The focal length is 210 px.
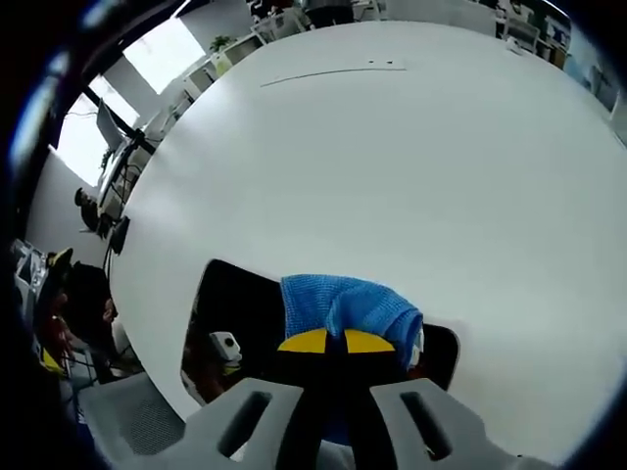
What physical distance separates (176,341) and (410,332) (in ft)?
0.808

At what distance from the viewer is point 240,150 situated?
9.98 inches

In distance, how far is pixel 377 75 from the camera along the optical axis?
234mm

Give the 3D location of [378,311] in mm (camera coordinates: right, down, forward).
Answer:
(31, 41, 107)

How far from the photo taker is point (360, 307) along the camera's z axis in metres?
0.111

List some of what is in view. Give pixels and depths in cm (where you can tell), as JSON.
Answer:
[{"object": "crumpled blue microfibre cleaning cloth", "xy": [344, 305], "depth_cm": 11.2}, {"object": "dark rectangular mirror", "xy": [240, 308]}]

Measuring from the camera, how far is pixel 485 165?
0.141 meters

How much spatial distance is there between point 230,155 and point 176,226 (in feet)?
0.430

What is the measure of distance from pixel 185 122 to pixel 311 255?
0.643 meters

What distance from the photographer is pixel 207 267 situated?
0.190 meters

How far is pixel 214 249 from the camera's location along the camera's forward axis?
20.0cm

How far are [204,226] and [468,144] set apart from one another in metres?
0.309

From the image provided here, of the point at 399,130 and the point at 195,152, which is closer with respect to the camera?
the point at 399,130

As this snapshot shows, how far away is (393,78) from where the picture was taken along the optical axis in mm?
223

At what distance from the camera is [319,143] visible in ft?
0.678

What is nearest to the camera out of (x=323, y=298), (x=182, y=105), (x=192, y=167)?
(x=323, y=298)

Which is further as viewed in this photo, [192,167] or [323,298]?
[192,167]

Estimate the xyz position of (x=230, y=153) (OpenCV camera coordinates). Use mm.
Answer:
(-134, -124, 260)
